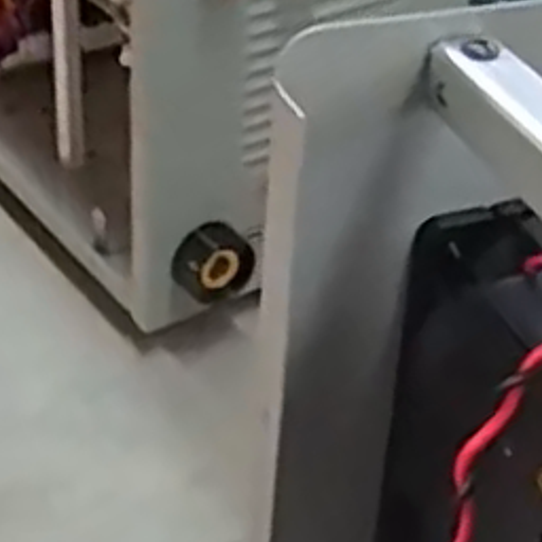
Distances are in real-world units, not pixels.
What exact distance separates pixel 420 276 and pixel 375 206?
0.023 metres

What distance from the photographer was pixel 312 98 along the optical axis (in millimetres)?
270

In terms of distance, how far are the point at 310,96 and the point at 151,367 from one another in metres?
0.402

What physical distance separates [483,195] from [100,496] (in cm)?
33.1

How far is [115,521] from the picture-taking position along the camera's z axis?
57.3 cm

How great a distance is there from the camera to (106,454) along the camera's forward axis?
0.608 metres

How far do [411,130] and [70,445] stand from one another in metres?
0.369

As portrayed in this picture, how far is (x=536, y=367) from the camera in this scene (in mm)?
256

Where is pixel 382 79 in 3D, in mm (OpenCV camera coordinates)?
(24, -41, 272)

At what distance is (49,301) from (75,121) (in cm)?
12.6

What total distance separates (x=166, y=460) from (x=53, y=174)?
228mm

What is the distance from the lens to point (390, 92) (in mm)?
274

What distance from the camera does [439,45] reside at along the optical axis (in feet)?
0.885

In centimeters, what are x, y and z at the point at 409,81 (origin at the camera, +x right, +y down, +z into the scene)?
(3.0, -4.1, 27.4)

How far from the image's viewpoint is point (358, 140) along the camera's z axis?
0.924ft

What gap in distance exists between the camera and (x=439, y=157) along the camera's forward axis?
29.2 cm

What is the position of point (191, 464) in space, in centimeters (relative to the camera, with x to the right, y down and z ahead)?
(-3.6, 8.8, 60.1)

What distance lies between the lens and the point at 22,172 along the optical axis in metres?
0.753
